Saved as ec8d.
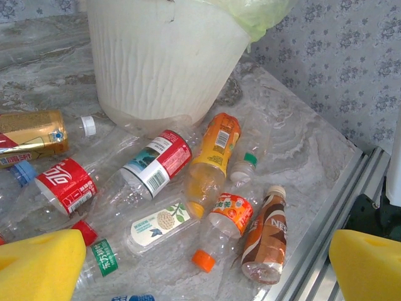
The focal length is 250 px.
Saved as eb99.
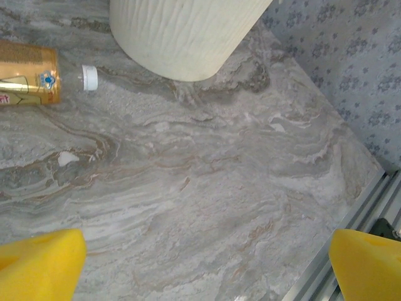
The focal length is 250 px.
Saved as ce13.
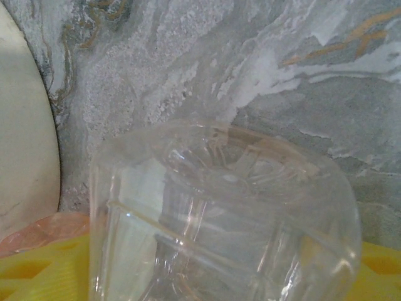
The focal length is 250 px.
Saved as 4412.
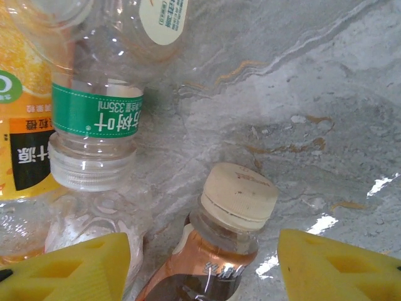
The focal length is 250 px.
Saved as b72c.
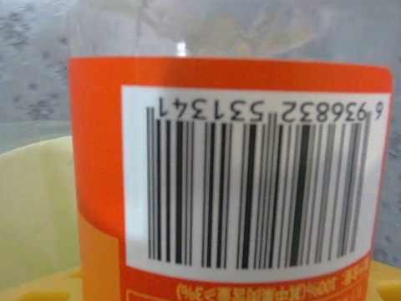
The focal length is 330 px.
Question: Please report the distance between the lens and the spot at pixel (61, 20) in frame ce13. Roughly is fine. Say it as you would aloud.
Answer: Twelve centimetres

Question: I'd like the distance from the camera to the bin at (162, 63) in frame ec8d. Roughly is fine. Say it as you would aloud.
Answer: Thirty-one centimetres

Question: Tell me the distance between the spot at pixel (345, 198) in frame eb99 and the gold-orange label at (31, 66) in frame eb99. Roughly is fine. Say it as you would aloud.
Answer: Fifty-three centimetres

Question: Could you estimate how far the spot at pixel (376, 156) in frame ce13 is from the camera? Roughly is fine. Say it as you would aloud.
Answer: Eight centimetres

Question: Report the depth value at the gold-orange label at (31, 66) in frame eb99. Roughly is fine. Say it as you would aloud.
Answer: Twenty-five centimetres

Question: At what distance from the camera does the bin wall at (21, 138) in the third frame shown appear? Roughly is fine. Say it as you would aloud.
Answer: Twelve centimetres

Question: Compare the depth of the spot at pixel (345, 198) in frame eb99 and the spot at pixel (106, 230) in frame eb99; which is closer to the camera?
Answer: The spot at pixel (106, 230) in frame eb99

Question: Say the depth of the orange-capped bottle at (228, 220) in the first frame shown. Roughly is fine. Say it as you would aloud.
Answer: Thirty-five centimetres

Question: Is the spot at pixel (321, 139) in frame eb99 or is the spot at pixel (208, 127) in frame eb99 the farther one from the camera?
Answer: The spot at pixel (321, 139) in frame eb99

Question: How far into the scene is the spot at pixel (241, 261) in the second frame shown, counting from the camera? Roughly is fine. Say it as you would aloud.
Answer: Thirty-two centimetres

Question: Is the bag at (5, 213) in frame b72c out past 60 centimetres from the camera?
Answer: No

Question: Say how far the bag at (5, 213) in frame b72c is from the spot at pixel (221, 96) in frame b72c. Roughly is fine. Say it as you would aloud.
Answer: Thirty-seven centimetres

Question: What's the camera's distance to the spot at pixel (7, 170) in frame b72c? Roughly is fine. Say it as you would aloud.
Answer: Thirty-three centimetres

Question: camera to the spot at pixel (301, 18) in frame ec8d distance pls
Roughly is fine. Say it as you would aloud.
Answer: Sixty-six centimetres

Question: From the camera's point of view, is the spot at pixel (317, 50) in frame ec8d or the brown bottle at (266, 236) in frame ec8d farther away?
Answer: The spot at pixel (317, 50) in frame ec8d

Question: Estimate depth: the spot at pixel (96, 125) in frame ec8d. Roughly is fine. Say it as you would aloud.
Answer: Forty-three centimetres

